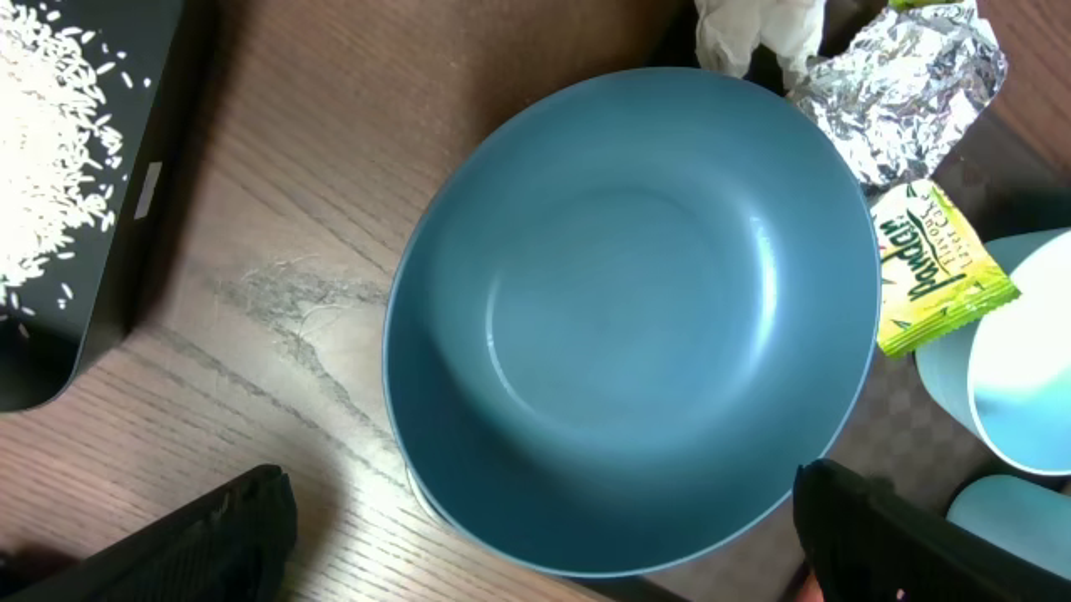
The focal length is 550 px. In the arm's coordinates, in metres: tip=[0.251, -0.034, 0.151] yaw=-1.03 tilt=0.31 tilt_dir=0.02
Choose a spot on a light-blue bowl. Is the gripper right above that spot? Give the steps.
Light-blue bowl: at (633, 310)
Going straight down, the gripper lands at: (484, 316)
Gap right in the image ~ 0.070 m
Gap up in the image ~ 0.000 m
Image right, in the arm's axes = (cos(yaw), sin(yaw)) = (cos(-1.03), sin(-1.03)) = (0.515, -0.857)
Image up, in the arm's axes = (-sin(yaw), cos(yaw)) = (0.857, 0.515)
Move = gap right * image right + gap up * image up = 0.070 * (0.515, -0.857) + 0.000 * (0.857, 0.515) = (0.036, -0.060) m
New position = tip + move = (0.251, -0.034) + (0.036, -0.060) = (0.287, -0.094) m
Length of the move = sqrt(0.036**2 + (-0.060)**2) = 0.070 m
Lined up (within 0.02 m)? 0.070 >= 0.02, so no
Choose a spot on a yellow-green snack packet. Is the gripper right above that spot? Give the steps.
Yellow-green snack packet: at (946, 283)
Going straight down, the gripper lands at: (484, 316)
Gap right in the image ~ 0.195 m
Gap up in the image ~ 0.018 m
Image right, in the arm's axes = (cos(yaw), sin(yaw)) = (cos(-1.03), sin(-1.03)) = (0.515, -0.857)
Image up, in the arm's axes = (-sin(yaw), cos(yaw)) = (0.857, 0.515)
Move = gap right * image right + gap up * image up = 0.195 * (0.515, -0.857) + 0.018 * (0.857, 0.515) = (0.116, -0.158) m
New position = tip + move = (0.251, -0.034) + (0.116, -0.158) = (0.367, -0.192) m
Length of the move = sqrt(0.116**2 + (-0.158)**2) = 0.196 m
Lined up (within 0.02 m)? 0.196 >= 0.02, so no
